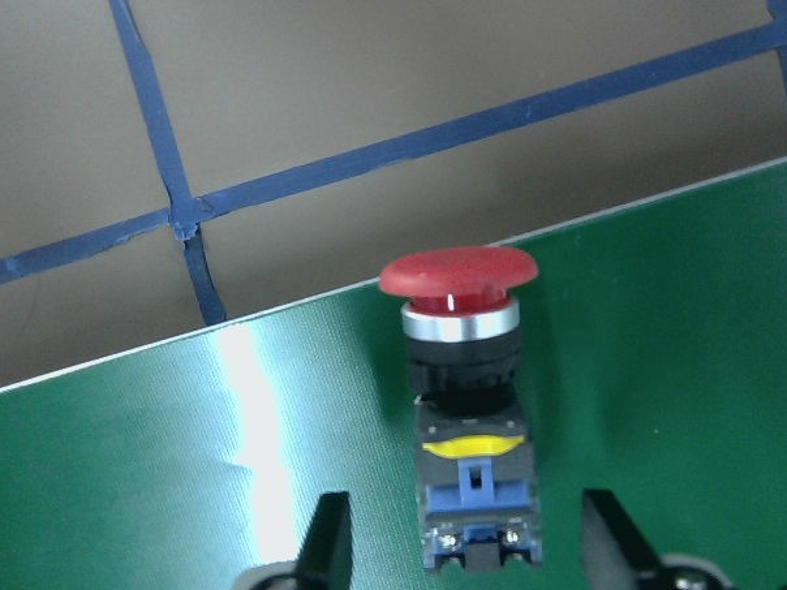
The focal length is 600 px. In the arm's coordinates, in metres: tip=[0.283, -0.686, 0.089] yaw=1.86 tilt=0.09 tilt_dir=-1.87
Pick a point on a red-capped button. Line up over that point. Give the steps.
Red-capped button: at (467, 279)
Going straight down, the gripper lands at: (465, 524)
Error right in the image ≈ 0.002 m
Error up in the image ≈ 0.065 m
Image right, in the arm's axes = (cos(yaw), sin(yaw)) = (cos(1.86), sin(1.86)) = (-0.285, 0.958)
Image up, in the arm's axes = (-sin(yaw), cos(yaw)) = (-0.958, -0.285)
Move = error right · image right + error up · image up = 0.002 · (-0.285, 0.958) + 0.065 · (-0.958, -0.285) = (-0.063, -0.017) m
New position = tip + move = (0.283, -0.686) + (-0.063, -0.017) = (0.220, -0.703) m
Distance to move = √((-0.063)² + (-0.017)²) = 0.065 m
Lined up to begin with (within 0.02 m)? 0.065 ≥ 0.02, so no
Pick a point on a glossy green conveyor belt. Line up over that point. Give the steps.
Glossy green conveyor belt: at (170, 465)
Going straight down, the gripper lands at: (465, 524)
Error right in the image ≈ -0.090 m
Error up in the image ≈ 0.010 m
Image right, in the arm's axes = (cos(yaw), sin(yaw)) = (cos(1.86), sin(1.86)) = (-0.285, 0.958)
Image up, in the arm's axes = (-sin(yaw), cos(yaw)) = (-0.958, -0.285)
Move = error right · image right + error up · image up = -0.090 · (-0.285, 0.958) + 0.010 · (-0.958, -0.285) = (0.016, -0.089) m
New position = tip + move = (0.283, -0.686) + (0.016, -0.089) = (0.299, -0.775) m
Distance to move = √(0.016² + (-0.089)²) = 0.090 m
Lined up to begin with (within 0.02 m)? 0.090 ≥ 0.02, so no
